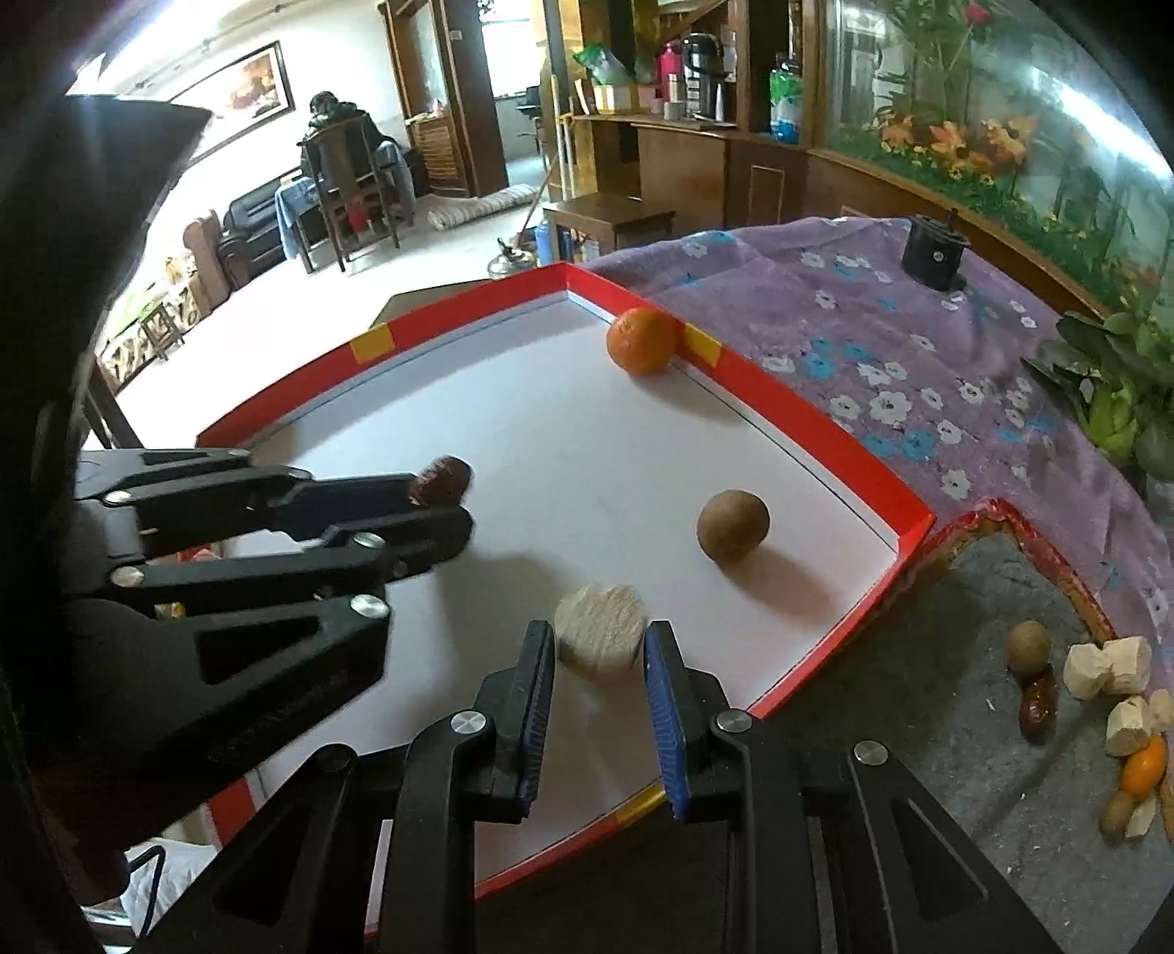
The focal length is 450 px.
In the frame, the brown fruit located at <735, 521> relative to the purple flowered cloth located at <915, 369> is on the left.
The way the orange fruit located at <642, 339> must go, vertically in the frame, to land at the brown fruit located at <735, 521> is down.
Vertical direction of the purple flowered cloth located at <915, 369> from the brown fruit located at <735, 521> in the frame: up
Moving the orange fruit located at <642, 339> over to the purple flowered cloth located at <915, 369> requires a horizontal shift in the frame to the right.
the depth move for the purple flowered cloth located at <915, 369> to reach the brown fruit located at <735, 521>, relative to the camera, is closer
